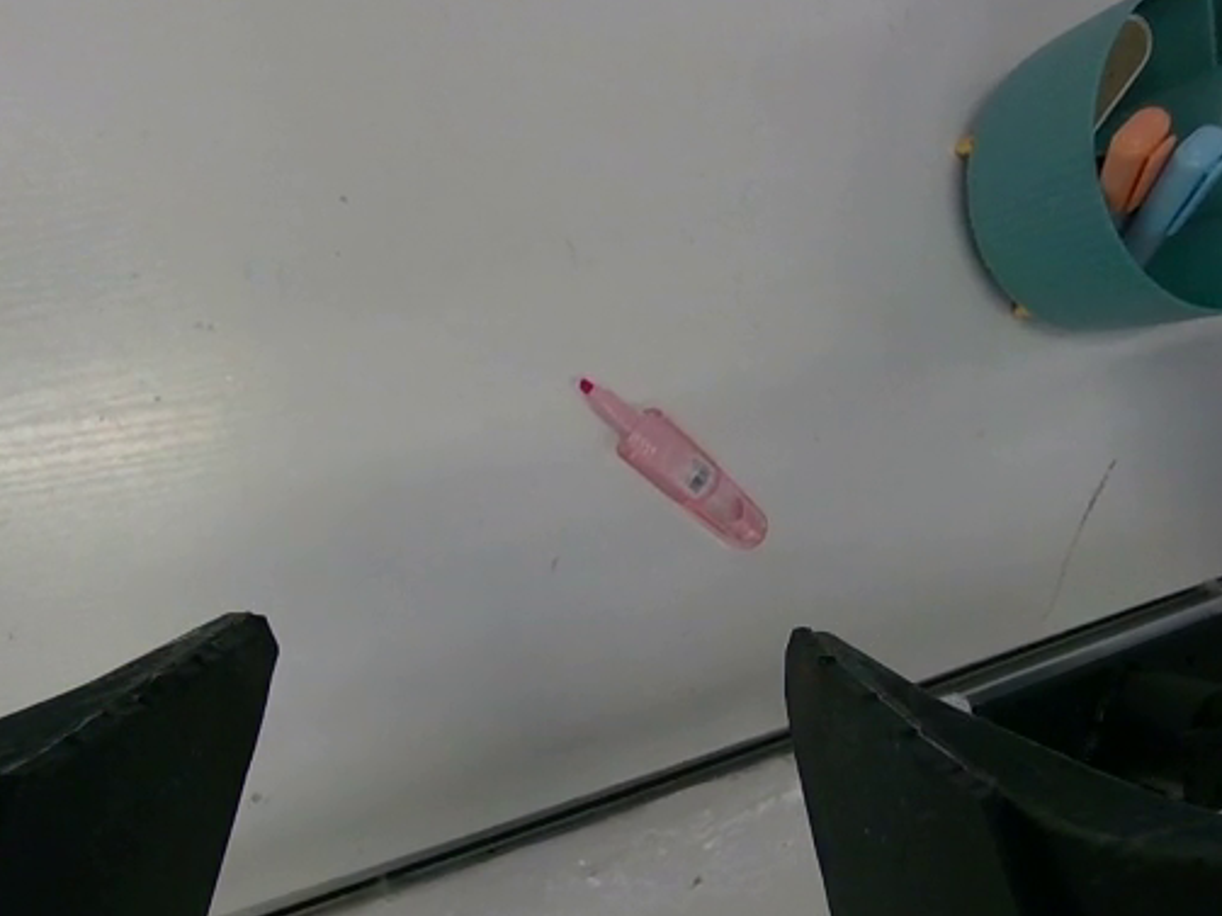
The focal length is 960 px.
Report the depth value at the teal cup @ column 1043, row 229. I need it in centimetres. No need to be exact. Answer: 43 centimetres
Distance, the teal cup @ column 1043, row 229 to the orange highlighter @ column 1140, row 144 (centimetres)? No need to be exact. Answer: 6 centimetres
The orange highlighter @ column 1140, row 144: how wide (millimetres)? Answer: 24 millimetres
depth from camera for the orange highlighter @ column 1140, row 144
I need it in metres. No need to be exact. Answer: 0.37 metres
